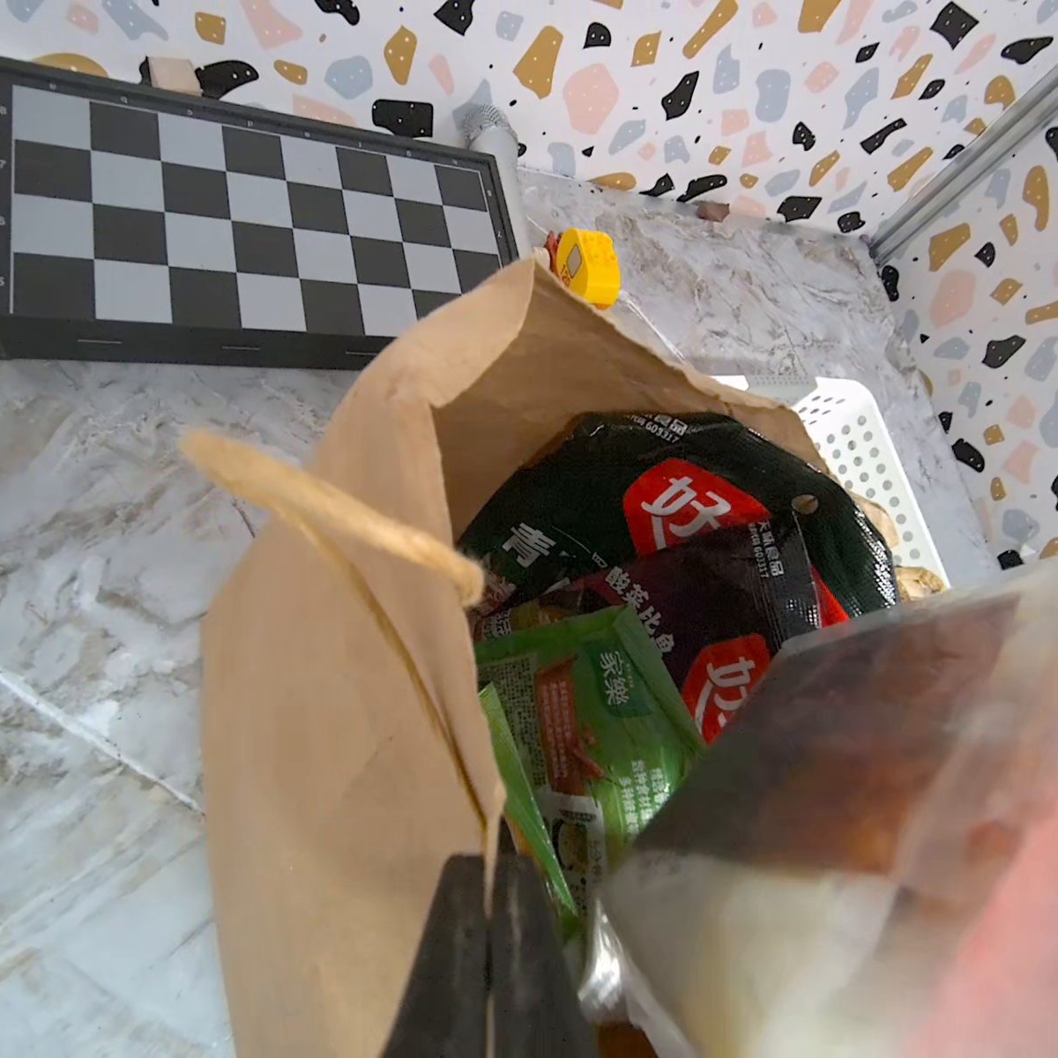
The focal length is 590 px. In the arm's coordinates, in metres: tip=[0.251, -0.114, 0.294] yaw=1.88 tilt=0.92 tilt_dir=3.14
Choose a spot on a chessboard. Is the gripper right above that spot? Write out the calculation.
Chessboard: pixel (184, 229)
Where the gripper would land: (312, 830)
Gap right in the picture ≈ -0.121 m
Gap up in the picture ≈ 0.332 m
Picture right, in the arm's axes = (cos(yaw), sin(yaw)) = (cos(1.88), sin(1.88)) = (-0.304, 0.953)
Picture up, in the arm's axes = (-sin(yaw), cos(yaw)) = (-0.953, -0.304)
Move = gap right · picture right + gap up · picture up = -0.121 · (-0.304, 0.953) + 0.332 · (-0.953, -0.304) = (-0.280, -0.216) m
New position = tip + move = (0.251, -0.114) + (-0.280, -0.216) = (-0.029, -0.330) m
Length of the move = √((-0.280)² + (-0.216)²) = 0.354 m
Lined up (within 0.02 m)? 0.354 ≥ 0.02, so no
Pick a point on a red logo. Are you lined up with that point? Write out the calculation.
Red logo: pixel (678, 501)
Where the gripper would land: (312, 830)
Gap right in the picture ≈ 0.105 m
Gap up in the picture ≈ 0.115 m
Picture right, in the arm's axes = (cos(yaw), sin(yaw)) = (cos(1.88), sin(1.88)) = (-0.304, 0.953)
Picture up, in the arm's axes = (-sin(yaw), cos(yaw)) = (-0.953, -0.304)
Move = gap right · picture right + gap up · picture up = 0.105 · (-0.304, 0.953) + 0.115 · (-0.953, -0.304) = (-0.142, 0.065) m
New position = tip + move = (0.251, -0.114) + (-0.142, 0.065) = (0.109, -0.049) m
Length of the move = √((-0.142)² + 0.065²) = 0.156 m
Lined up (within 0.02 m)? 0.156 ≥ 0.02, so no
